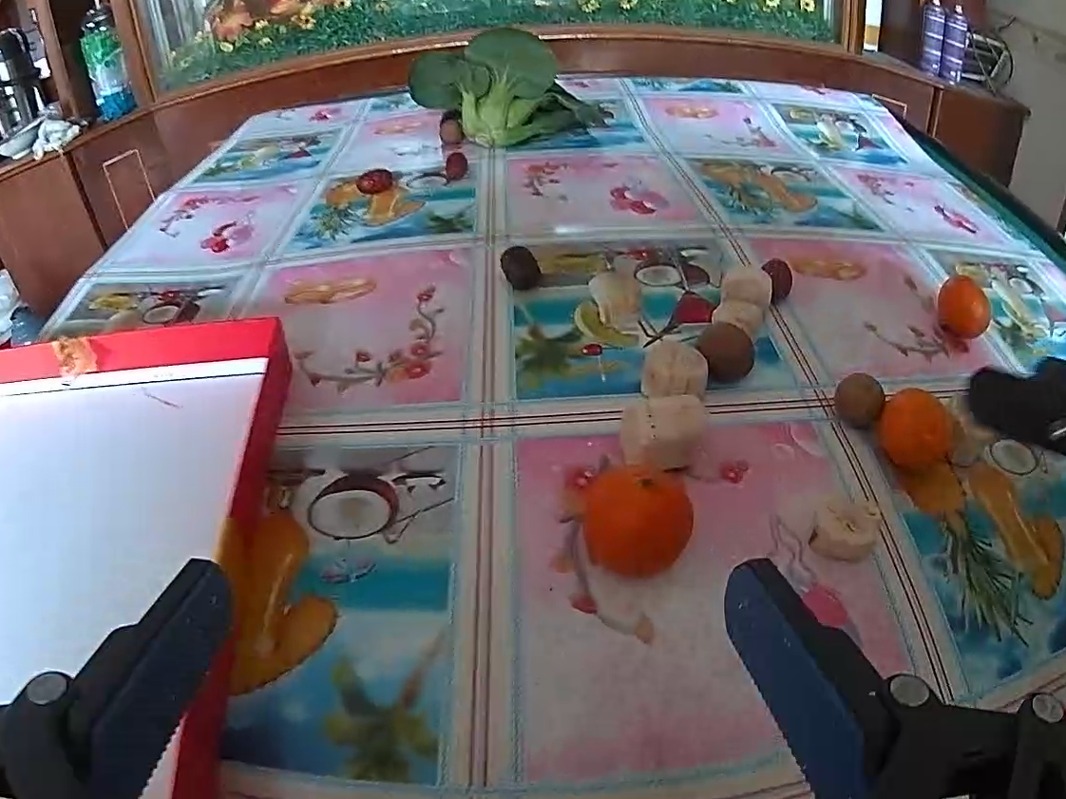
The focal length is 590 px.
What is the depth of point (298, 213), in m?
0.404
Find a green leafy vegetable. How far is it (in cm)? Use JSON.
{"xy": [502, 79], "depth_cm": 42.6}
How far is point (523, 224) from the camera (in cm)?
34.8
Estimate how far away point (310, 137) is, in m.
0.547
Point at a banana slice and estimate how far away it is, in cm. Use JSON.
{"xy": [845, 534], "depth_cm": 15.9}
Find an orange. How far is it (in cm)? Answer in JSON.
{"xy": [638, 517], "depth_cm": 16.0}
